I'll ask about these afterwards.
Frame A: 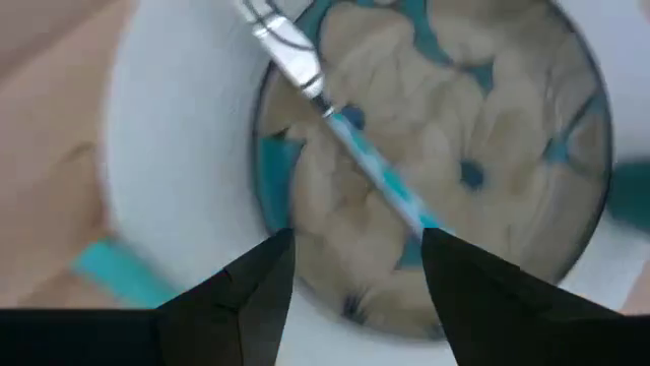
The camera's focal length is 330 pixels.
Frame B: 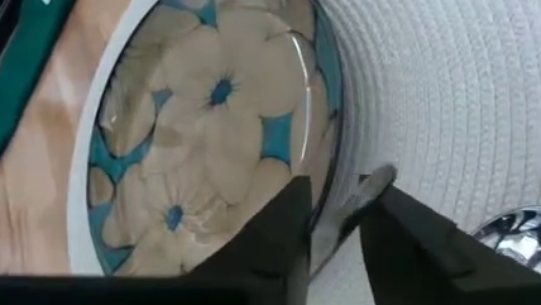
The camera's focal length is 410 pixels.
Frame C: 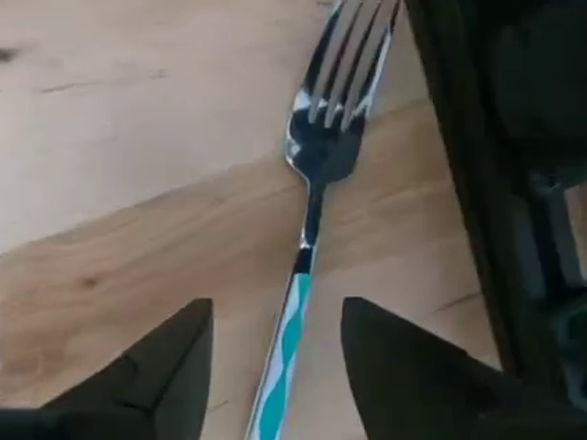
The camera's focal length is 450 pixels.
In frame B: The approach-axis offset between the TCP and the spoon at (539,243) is 1.3 centimetres.
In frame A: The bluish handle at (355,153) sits 8.6 centimetres from the gripper's fingertips.
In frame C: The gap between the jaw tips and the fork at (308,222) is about 3.9 centimetres.
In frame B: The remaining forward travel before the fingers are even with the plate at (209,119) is 14.1 centimetres.
